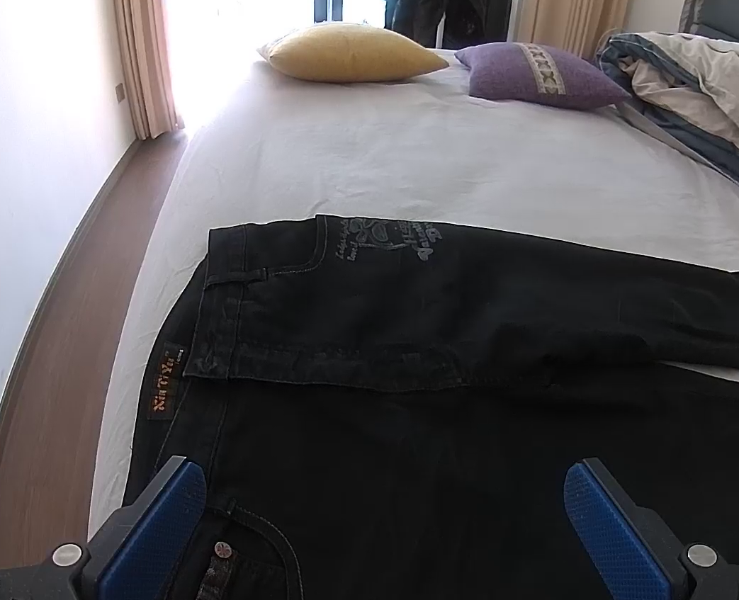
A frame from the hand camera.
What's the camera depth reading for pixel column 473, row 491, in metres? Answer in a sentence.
Its depth is about 0.337 metres.
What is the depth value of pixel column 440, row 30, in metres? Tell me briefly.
About 2.359 metres from the camera.
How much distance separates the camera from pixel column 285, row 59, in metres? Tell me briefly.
Roughly 1.096 metres from the viewpoint.
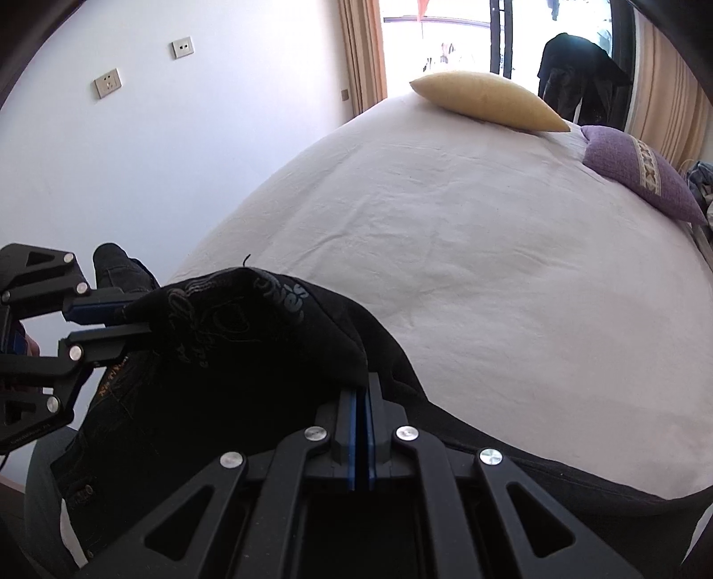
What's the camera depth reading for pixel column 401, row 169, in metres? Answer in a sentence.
Its depth is about 0.438 metres.
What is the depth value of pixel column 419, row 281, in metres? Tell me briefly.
About 0.291 metres from the camera.
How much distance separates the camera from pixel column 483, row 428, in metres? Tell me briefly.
Roughly 0.198 metres from the viewpoint.
